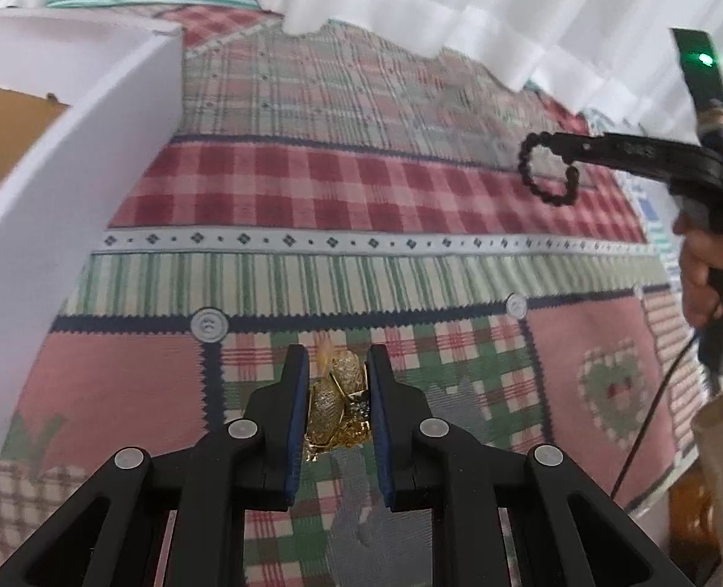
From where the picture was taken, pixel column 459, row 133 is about 39.3 centimetres away.
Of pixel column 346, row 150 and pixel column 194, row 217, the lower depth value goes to pixel column 194, row 217.
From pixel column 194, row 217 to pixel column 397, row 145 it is 20.7 centimetres.
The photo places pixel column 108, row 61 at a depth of 20.4 centimetres.
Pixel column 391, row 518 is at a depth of 20.6 centimetres.
